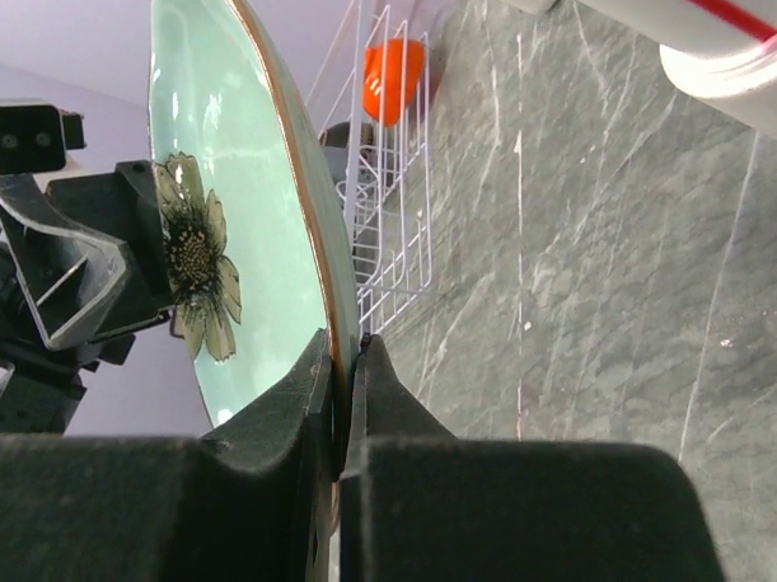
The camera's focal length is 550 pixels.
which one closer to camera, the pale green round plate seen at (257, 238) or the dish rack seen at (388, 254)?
the pale green round plate
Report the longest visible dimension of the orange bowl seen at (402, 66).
10.2 centimeters
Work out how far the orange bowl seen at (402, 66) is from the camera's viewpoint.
65.0 centimeters
